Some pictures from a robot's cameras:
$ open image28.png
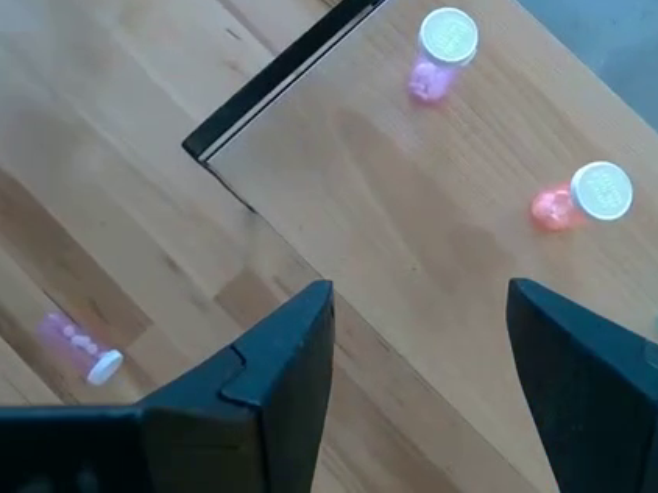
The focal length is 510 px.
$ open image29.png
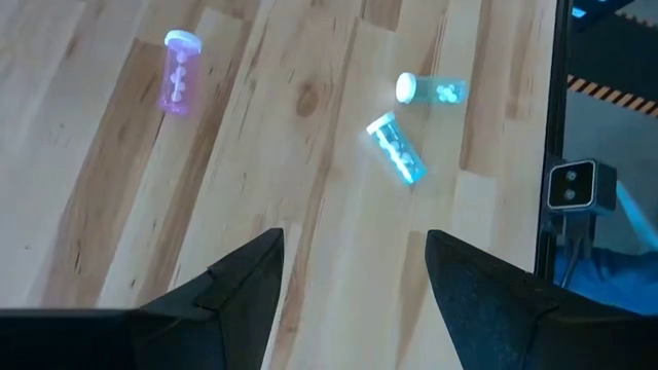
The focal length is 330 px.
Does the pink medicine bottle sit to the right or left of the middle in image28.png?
right
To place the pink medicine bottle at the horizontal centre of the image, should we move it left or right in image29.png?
right
